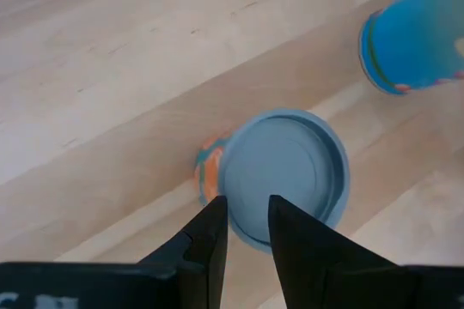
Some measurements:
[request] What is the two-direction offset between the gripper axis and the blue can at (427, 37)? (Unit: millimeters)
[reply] right: 108 millimeters and up: 66 millimeters
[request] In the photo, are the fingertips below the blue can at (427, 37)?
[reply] yes
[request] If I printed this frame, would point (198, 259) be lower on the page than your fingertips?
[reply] yes
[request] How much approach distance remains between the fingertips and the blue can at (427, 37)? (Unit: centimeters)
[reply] roughly 7.5 centimeters
